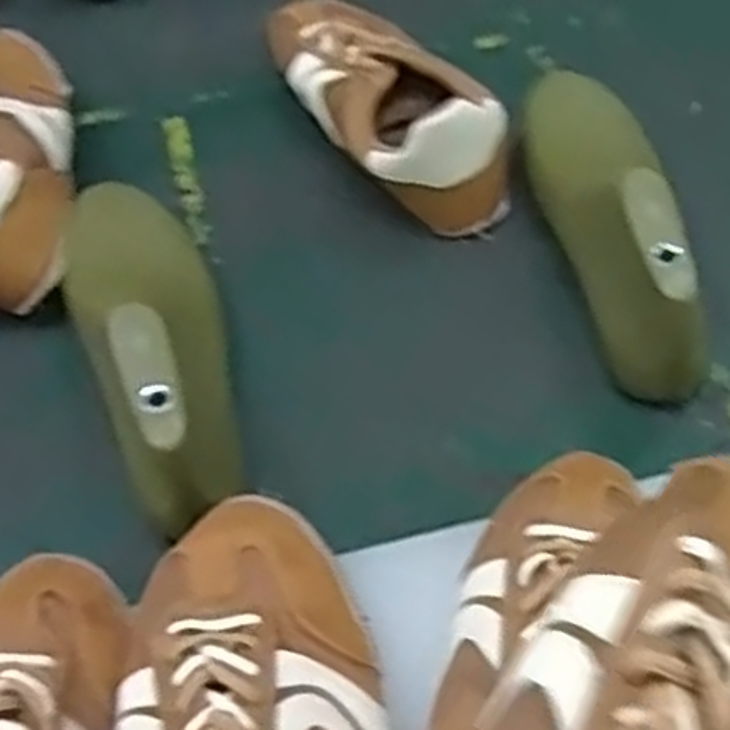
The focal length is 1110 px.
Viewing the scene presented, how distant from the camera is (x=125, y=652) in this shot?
473mm

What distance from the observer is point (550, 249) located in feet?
2.393

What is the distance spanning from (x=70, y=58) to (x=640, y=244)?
49.8cm

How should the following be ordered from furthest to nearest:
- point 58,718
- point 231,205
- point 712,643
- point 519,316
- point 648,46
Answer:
point 648,46
point 231,205
point 519,316
point 58,718
point 712,643

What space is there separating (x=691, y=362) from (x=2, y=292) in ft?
1.325

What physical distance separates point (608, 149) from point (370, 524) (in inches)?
11.11

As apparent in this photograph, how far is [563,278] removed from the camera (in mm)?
712

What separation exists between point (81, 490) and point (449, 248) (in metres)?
0.282

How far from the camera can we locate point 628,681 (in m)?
0.275

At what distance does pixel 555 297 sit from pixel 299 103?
22.7cm

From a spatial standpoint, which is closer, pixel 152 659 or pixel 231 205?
pixel 152 659

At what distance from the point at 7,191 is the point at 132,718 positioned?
35.9 centimetres

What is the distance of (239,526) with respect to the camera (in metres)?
0.516

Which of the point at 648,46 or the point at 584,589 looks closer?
the point at 584,589

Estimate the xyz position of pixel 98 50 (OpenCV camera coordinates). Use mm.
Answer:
(-201, -234, 908)

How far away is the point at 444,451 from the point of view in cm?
64.1

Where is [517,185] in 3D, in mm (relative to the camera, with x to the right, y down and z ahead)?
(103, -117, 759)

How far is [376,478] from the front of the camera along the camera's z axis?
2.040 feet

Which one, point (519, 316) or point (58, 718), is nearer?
point (58, 718)

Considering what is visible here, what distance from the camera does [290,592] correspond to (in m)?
0.492

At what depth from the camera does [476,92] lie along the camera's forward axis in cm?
75.1

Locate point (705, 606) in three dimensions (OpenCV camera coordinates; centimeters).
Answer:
(9.3, 6.6, 29.3)

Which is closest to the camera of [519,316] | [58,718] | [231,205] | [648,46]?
[58,718]
